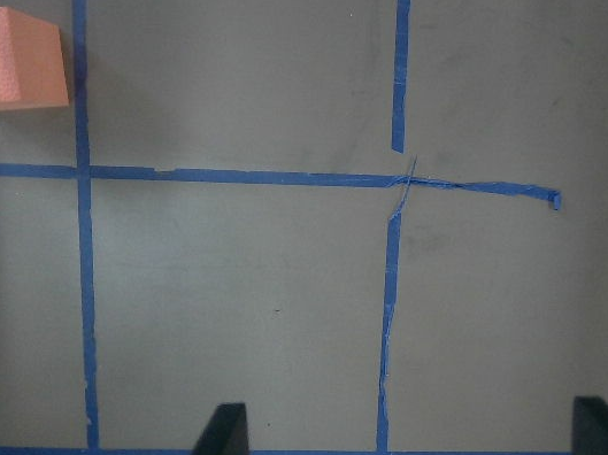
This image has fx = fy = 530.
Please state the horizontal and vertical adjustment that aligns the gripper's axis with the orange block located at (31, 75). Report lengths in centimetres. It's 24.0 cm left and 13.4 cm up.
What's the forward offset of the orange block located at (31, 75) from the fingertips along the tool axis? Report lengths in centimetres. Roughly 21.1 cm.
